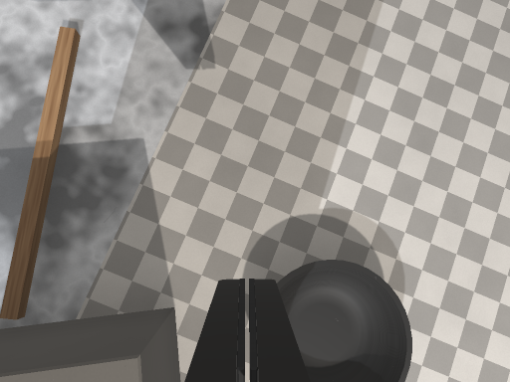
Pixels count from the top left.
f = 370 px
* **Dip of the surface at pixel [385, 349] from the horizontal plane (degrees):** 55
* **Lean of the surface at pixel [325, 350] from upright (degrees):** 90
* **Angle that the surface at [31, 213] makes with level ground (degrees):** 0
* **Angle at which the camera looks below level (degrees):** 81
